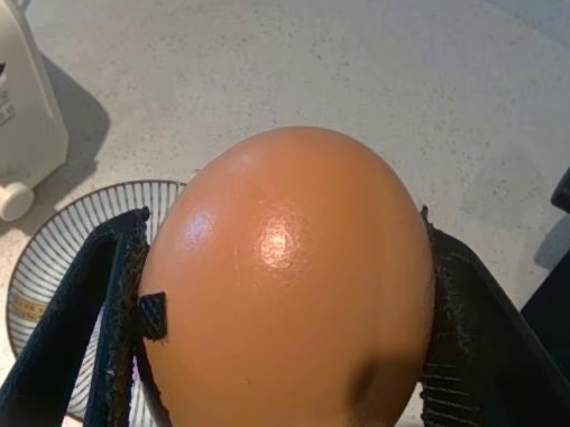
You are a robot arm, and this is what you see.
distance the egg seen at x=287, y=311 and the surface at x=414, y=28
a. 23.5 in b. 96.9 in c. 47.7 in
a
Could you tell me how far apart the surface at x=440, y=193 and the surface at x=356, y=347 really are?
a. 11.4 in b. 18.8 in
b
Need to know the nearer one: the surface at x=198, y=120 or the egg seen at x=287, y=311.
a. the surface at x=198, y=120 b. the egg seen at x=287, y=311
b
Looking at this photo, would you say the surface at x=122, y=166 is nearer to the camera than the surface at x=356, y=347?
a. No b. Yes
a
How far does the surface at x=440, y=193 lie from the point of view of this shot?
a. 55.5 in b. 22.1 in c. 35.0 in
b
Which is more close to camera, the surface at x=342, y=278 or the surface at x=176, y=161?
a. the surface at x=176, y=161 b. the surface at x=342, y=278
b
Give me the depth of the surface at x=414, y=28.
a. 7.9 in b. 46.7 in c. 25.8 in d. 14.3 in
c
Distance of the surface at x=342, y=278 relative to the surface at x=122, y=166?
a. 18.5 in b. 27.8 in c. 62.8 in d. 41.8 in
a
